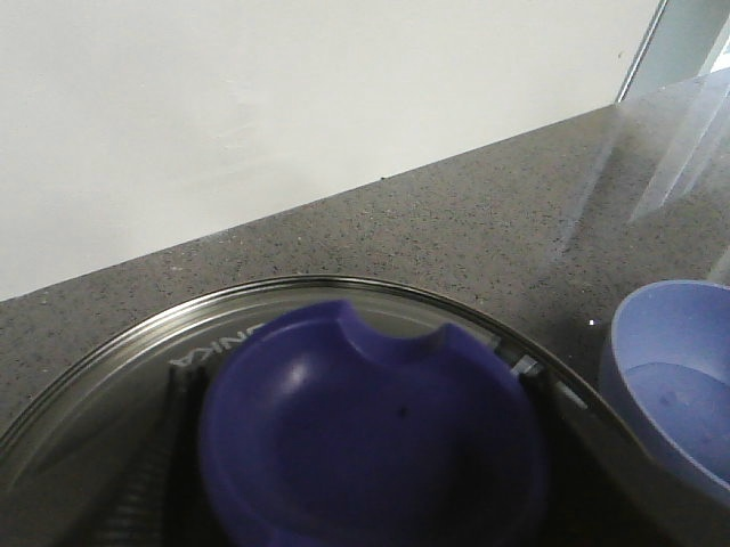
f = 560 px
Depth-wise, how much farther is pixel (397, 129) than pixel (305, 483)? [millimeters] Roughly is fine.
386 mm.
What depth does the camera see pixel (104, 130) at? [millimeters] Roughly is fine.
319 mm.
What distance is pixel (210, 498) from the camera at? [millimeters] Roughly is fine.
82 mm.
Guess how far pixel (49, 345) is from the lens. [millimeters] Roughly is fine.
329 mm.
